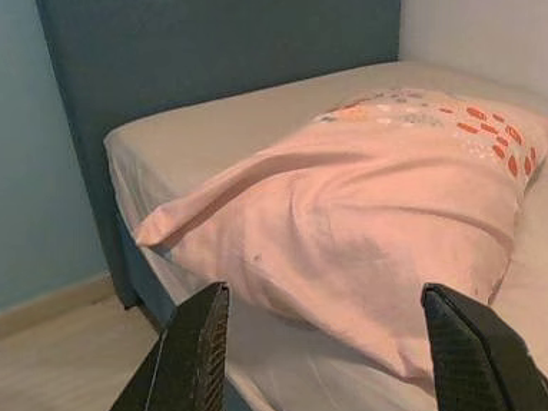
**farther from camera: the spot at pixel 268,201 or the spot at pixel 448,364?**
spot at pixel 268,201

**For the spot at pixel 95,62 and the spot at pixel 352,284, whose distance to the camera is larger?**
spot at pixel 95,62

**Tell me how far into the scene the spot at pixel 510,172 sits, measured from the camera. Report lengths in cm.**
72

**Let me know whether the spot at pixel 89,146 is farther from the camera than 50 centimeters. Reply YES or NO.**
YES.

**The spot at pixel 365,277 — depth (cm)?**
56

